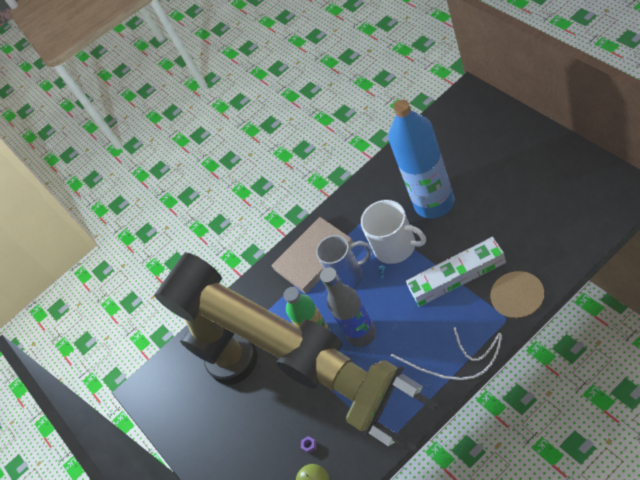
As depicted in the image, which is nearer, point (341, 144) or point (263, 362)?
point (263, 362)

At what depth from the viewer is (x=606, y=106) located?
175.8cm

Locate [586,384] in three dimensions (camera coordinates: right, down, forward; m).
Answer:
(0.670, 0.363, 2.276)

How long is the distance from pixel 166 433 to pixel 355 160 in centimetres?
133.7

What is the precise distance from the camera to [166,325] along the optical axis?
9.110ft

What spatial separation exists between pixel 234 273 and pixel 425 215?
3.387 ft

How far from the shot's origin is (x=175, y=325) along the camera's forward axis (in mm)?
2766

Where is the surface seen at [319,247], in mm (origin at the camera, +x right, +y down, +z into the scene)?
(-1, 15, 1825)

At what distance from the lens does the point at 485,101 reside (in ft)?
6.713

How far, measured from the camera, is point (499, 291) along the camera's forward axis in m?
1.764

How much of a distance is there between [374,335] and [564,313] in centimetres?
81.4

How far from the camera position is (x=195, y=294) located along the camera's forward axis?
4.963 ft

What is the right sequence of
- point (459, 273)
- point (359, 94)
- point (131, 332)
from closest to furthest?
point (459, 273)
point (131, 332)
point (359, 94)

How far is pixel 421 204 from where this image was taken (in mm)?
1880

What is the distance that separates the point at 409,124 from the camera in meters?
1.707

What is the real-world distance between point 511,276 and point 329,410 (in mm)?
441

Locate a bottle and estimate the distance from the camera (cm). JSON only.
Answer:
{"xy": [348, 310], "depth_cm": 168.1}

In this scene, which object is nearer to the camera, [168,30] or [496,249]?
[496,249]
